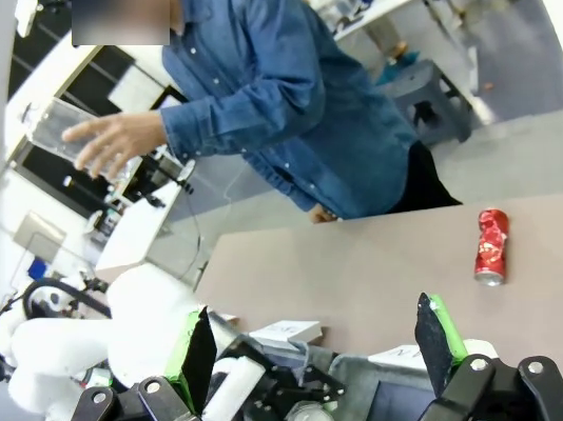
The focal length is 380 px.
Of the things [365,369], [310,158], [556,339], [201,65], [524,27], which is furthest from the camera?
[524,27]

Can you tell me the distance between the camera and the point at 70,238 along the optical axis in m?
5.361

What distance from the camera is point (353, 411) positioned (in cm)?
60.8

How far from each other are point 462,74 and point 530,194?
1154 mm

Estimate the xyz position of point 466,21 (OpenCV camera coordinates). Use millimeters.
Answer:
(1466, -1540, 2586)

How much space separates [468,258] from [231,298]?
2.411 ft

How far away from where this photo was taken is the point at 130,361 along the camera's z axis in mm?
445

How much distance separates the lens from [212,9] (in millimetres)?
639

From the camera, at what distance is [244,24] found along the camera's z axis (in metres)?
0.632

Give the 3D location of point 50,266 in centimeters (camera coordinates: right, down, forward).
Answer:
(-352.2, 82.5, 507.2)

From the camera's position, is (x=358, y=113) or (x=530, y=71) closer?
(x=358, y=113)

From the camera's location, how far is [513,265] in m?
0.553

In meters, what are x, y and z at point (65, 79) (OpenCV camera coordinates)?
(-3.459, -2.108, 5.248)

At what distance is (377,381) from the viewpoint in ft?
2.027

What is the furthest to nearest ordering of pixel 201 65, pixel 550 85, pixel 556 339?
1. pixel 550 85
2. pixel 201 65
3. pixel 556 339

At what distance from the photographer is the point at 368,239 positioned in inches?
33.63

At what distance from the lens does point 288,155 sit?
86.3 cm

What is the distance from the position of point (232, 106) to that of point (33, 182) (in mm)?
5835

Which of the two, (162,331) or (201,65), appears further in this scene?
(201,65)

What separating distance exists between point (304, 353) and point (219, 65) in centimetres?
59.8

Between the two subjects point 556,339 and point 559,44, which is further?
point 559,44

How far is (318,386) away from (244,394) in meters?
0.127

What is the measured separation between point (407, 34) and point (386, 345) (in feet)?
10.656
